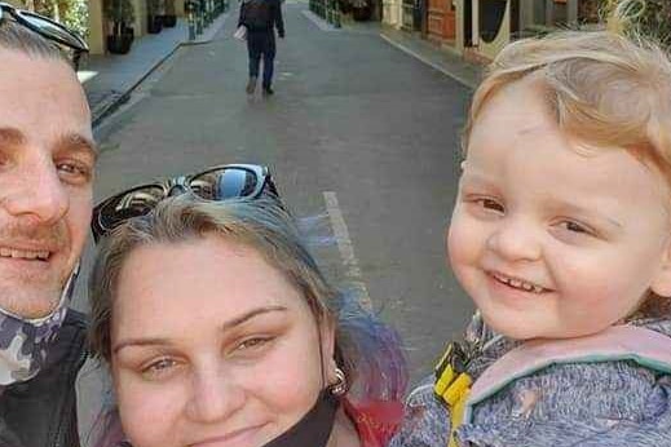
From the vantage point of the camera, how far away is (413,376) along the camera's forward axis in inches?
197

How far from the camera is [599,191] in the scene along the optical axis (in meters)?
1.35

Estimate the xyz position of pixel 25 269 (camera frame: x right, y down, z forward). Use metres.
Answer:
(-0.49, 0.07, 1.60)

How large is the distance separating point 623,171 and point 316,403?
79cm

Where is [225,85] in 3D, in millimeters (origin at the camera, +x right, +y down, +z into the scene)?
(-2047, -2564, 18901)

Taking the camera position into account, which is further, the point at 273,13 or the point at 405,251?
the point at 273,13

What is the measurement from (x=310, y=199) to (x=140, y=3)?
2340 cm

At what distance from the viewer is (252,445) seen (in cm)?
180

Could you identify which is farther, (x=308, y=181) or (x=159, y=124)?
(x=159, y=124)

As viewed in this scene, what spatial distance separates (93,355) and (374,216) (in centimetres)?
668

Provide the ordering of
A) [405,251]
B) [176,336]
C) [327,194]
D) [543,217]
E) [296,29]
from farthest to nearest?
[296,29] → [327,194] → [405,251] → [176,336] → [543,217]

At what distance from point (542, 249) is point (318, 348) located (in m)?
0.68

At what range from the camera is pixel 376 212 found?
8669mm

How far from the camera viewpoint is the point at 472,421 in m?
1.37

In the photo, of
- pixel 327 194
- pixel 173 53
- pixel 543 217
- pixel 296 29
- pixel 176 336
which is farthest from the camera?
pixel 296 29

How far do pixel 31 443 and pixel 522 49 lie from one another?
991 mm

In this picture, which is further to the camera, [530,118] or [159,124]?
[159,124]

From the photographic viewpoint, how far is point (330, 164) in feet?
35.7

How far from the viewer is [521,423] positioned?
1.30 m

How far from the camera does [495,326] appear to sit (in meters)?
1.46

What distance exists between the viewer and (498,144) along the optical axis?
1.44 meters

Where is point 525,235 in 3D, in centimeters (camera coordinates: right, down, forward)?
(26, 2, 138)

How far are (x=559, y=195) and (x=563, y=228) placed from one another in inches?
1.9
